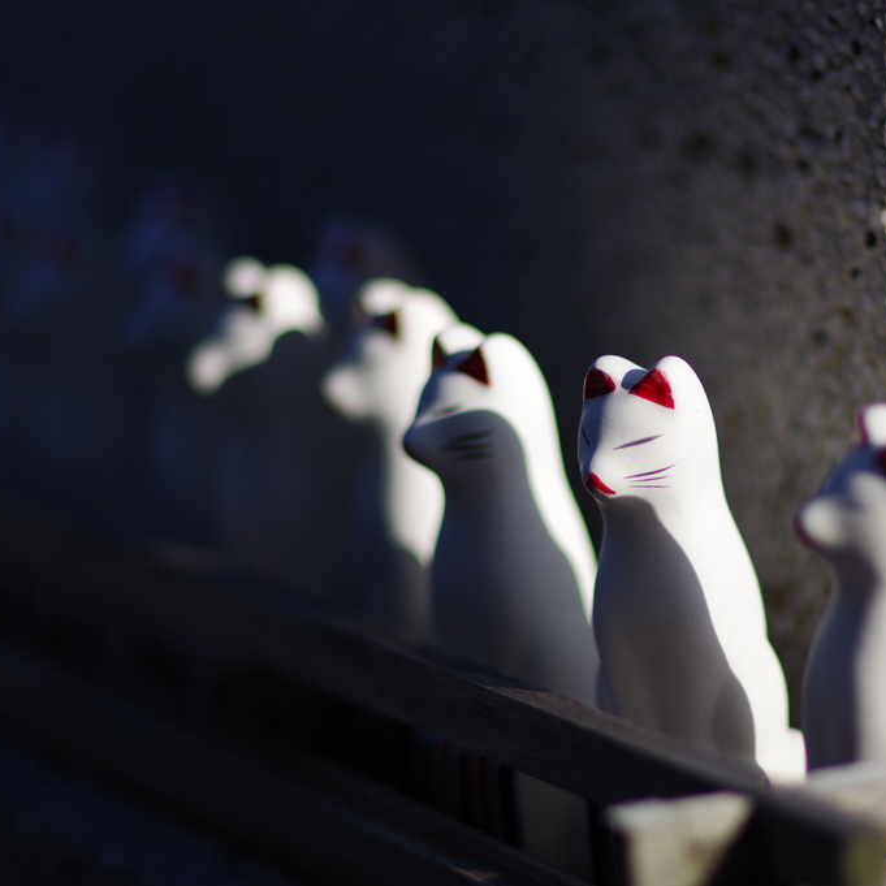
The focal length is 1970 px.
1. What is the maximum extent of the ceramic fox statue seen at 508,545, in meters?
~0.163 m
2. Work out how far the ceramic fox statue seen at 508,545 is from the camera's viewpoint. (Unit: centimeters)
~57.9 cm
